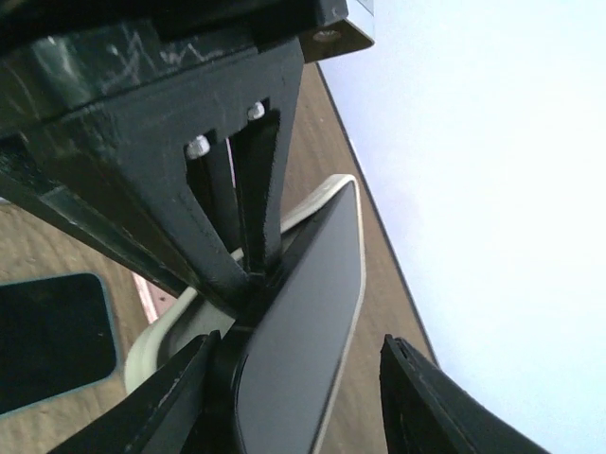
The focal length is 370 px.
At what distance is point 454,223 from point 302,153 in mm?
222

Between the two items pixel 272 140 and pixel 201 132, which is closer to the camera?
pixel 201 132

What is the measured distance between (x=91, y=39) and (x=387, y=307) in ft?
1.514

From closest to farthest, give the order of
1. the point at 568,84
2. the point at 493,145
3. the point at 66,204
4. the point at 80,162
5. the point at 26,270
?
the point at 80,162 → the point at 66,204 → the point at 26,270 → the point at 568,84 → the point at 493,145

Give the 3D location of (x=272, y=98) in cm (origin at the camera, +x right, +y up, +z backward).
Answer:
(-0.7, 3.1, -8.9)

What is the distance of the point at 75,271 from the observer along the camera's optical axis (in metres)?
0.246

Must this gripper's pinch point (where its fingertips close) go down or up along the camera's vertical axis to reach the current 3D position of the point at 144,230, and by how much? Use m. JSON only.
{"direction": "up", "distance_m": 0.034}

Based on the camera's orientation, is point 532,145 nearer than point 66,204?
No

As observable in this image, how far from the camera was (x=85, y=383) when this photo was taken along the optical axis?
22.3 centimetres

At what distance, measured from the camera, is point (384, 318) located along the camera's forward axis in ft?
1.507

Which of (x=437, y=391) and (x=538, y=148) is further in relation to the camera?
(x=538, y=148)

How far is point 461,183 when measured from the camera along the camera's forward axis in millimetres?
476

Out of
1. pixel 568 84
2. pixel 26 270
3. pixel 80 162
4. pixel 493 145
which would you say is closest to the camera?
pixel 80 162

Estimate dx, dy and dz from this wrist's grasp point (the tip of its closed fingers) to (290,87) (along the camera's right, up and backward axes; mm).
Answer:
(-4, 71, -1)

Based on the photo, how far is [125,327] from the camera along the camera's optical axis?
25.5 cm

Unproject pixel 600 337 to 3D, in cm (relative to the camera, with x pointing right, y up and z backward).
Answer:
(32.5, -12.0, -39.7)

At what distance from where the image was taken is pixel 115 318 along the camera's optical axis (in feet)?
0.831

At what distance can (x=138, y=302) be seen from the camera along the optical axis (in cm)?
26.7

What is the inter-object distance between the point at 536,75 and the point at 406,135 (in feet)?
0.540

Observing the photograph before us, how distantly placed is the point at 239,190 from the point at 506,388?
50.8cm

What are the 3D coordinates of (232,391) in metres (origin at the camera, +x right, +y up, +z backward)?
(-0.014, -0.035, -0.078)

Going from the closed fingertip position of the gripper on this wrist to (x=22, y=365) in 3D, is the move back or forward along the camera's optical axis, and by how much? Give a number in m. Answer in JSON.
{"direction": "forward", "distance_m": 0.112}

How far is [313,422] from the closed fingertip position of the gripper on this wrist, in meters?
0.048

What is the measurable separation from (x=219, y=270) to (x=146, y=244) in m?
0.019

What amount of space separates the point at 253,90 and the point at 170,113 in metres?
0.025

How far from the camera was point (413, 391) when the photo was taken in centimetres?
6.9

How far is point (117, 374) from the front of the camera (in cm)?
24.1
